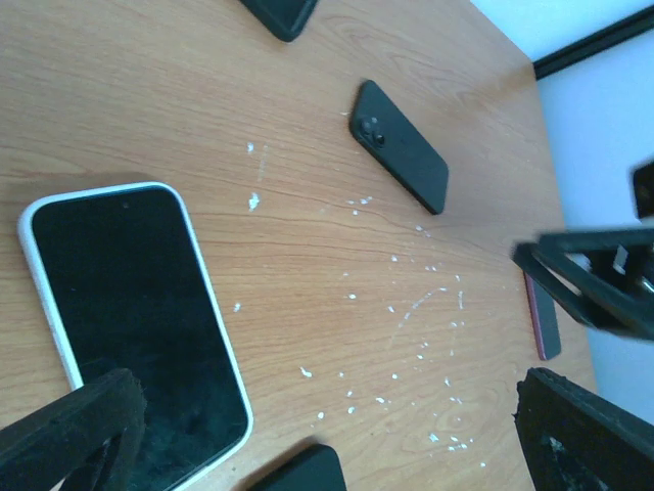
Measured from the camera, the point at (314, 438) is 10.5 inches away.
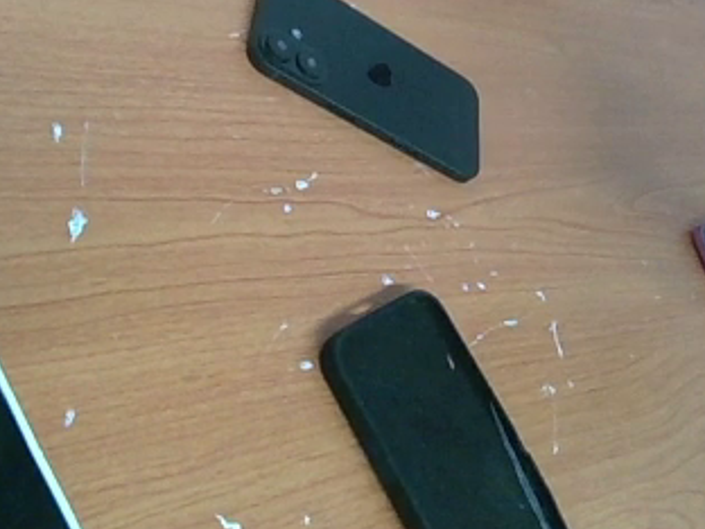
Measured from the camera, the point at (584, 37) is 25.0 inches away.
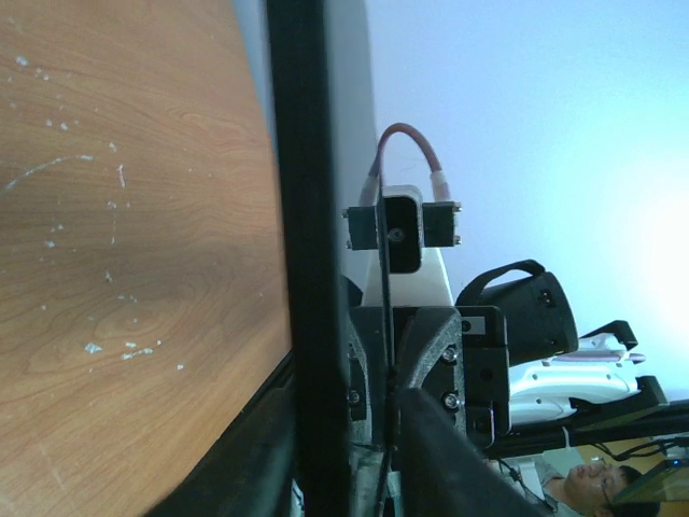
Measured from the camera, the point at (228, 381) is 16.8 inches away.
